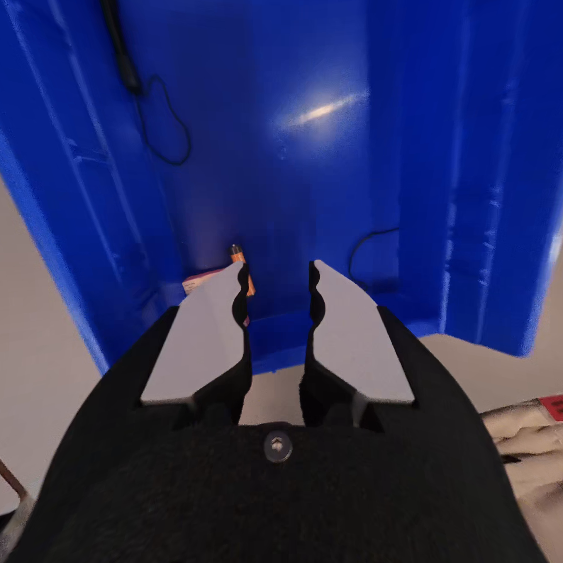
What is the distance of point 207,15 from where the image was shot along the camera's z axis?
14.4cm

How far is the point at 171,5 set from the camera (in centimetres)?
14.0

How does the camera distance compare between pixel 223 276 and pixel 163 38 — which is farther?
pixel 163 38

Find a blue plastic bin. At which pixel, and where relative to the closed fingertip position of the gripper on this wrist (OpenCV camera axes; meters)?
(289, 137), offset (0.007, -0.094, 0.027)

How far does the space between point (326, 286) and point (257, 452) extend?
70 mm

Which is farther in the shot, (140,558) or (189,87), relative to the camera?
(189,87)

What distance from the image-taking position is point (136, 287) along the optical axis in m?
0.123

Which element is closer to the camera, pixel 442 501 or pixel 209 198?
pixel 442 501

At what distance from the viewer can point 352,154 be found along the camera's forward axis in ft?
0.590

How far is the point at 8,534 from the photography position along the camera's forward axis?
19.04 inches

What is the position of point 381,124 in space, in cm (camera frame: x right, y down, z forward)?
(7.4, -11.7, 17.6)

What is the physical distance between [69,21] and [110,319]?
0.134m

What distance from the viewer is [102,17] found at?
5.07 inches

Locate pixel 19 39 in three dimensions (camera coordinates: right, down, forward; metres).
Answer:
(-0.090, -0.083, 0.081)

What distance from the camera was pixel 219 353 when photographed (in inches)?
2.89

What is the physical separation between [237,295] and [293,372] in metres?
0.170

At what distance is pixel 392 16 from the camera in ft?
0.515

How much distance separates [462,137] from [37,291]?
0.308m

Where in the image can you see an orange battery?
(239, 259)

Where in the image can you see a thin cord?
(189,141)
